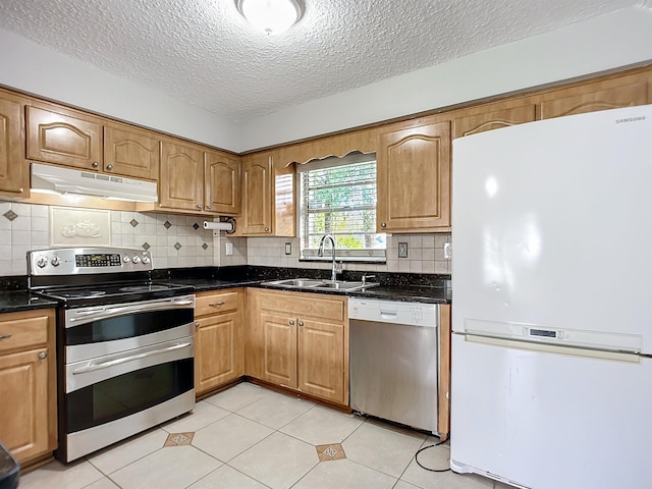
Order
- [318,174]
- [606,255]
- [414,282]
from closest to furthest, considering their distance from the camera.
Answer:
[606,255]
[414,282]
[318,174]

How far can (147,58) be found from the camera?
7.12 ft

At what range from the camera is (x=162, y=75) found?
2.40 meters

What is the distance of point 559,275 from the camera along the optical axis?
1.47m

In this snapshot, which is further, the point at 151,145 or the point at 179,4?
the point at 151,145

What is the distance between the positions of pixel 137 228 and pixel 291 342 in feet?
5.17

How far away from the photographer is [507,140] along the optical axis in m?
1.60

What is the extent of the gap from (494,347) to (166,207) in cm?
246

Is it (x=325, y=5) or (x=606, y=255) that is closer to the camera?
(x=606, y=255)

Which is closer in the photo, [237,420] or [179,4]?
[179,4]

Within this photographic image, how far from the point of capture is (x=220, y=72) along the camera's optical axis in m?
2.36

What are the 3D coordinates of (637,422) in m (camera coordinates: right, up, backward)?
(1.22, -0.70, -1.36)

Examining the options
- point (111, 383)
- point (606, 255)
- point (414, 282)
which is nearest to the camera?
point (606, 255)

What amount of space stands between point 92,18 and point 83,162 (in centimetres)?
88

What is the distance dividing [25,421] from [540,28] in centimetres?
340

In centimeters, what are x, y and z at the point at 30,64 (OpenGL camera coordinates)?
(-171, 104, -200)

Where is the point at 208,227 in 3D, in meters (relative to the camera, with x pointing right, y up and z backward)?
(-1.06, 0.15, -3.13)

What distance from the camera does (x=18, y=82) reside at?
1964mm

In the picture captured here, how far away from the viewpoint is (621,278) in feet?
4.51

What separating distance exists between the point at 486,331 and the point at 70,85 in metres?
2.80

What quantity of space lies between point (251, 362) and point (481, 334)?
76.4 inches

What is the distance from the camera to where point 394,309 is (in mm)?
2162

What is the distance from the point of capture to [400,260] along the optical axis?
273cm
